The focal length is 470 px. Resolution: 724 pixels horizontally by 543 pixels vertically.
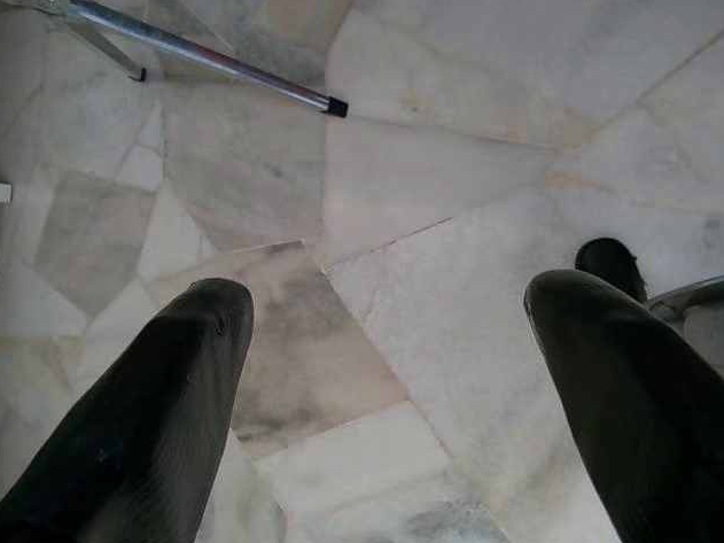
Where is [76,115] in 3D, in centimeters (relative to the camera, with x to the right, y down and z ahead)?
(-53.6, -29.3, 88.1)

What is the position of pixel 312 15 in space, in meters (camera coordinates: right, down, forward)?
(-0.072, -0.377, 0.689)

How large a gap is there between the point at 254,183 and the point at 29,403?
704 millimetres

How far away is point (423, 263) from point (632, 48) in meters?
0.367

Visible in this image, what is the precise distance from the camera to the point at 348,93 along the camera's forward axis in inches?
26.63

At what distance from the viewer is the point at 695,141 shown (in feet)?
1.799

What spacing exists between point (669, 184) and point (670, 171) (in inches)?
0.59

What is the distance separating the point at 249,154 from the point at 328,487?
0.535 meters

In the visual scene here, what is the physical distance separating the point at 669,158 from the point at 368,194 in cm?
37.9

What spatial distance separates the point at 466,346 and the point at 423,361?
0.210ft

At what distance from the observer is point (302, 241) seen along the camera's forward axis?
716 millimetres

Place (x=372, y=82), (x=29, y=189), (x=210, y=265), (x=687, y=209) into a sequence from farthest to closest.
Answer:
(x=29, y=189), (x=210, y=265), (x=372, y=82), (x=687, y=209)

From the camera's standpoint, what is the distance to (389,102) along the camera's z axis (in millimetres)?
658

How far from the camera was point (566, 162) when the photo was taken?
0.592 m

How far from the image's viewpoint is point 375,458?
2.283 ft

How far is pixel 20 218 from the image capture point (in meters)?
0.949

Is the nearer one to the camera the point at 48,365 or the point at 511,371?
the point at 511,371

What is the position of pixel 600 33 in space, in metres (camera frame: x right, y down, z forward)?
(0.295, -0.294, 0.575)

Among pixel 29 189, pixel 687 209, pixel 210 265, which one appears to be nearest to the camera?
pixel 687 209

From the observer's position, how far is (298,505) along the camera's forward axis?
0.750 metres

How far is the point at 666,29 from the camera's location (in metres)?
0.554

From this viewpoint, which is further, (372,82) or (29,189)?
(29,189)
